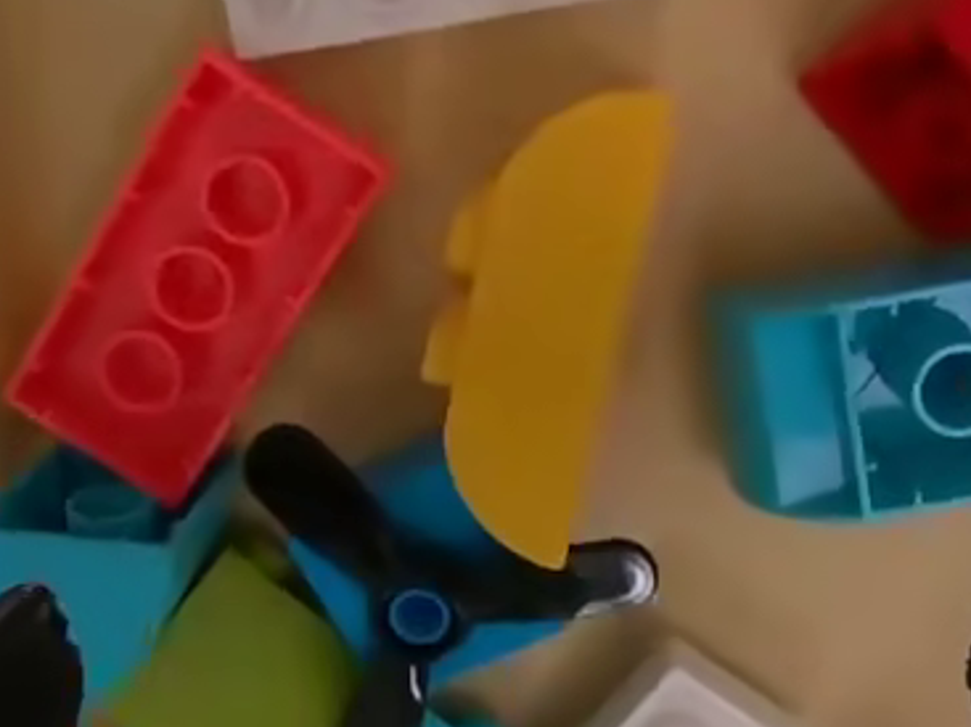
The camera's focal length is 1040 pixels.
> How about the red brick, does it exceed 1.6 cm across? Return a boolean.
true
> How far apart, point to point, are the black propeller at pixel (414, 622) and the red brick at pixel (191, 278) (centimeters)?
roughly 6.2 cm
